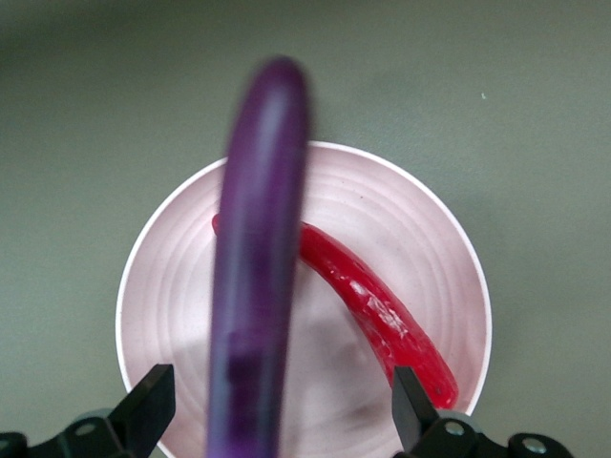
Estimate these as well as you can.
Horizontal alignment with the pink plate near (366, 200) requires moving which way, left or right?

Right, as far as I can tell.

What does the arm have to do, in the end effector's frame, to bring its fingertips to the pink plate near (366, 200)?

Shift 4.3 cm to the right, 7.6 cm up and 5.2 cm forward.

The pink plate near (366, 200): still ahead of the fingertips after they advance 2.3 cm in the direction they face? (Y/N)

Y.

